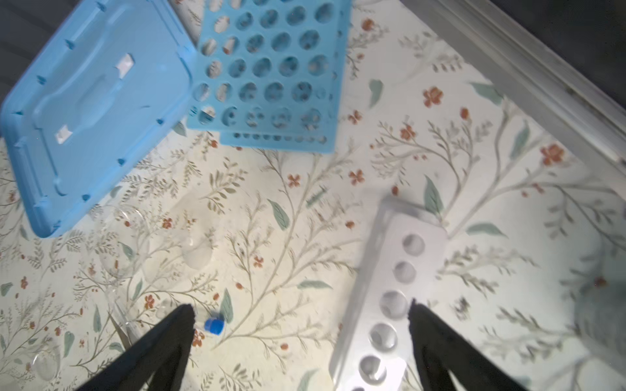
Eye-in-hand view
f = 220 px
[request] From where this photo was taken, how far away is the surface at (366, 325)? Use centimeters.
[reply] 15.7 centimeters
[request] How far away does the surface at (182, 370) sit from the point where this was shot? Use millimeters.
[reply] 84 millimeters
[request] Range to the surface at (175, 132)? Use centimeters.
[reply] 27.4 centimeters
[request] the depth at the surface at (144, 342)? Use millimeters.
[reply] 69 millimeters
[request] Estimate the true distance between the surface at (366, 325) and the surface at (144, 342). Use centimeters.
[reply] 13.8 centimeters
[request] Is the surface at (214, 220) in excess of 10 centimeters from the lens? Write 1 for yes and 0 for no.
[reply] 1
